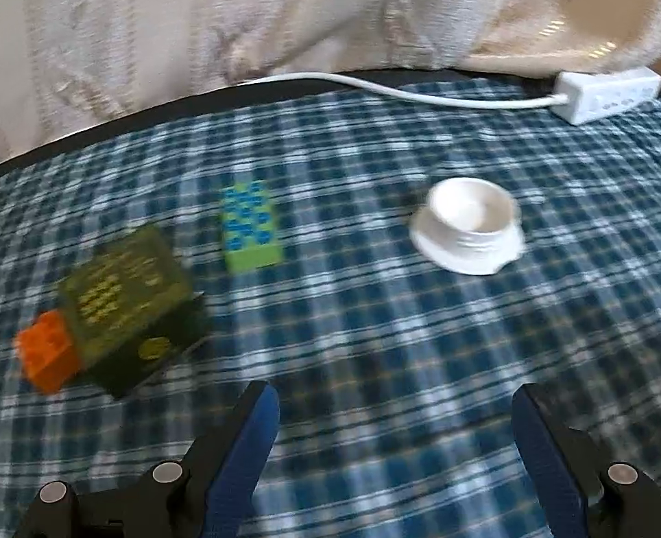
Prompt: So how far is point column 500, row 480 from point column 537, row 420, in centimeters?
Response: approximately 7.8 centimetres

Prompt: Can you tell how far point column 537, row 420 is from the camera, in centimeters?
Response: approximately 8.7 centimetres

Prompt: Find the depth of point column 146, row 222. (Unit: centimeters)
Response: approximately 26.2 centimetres

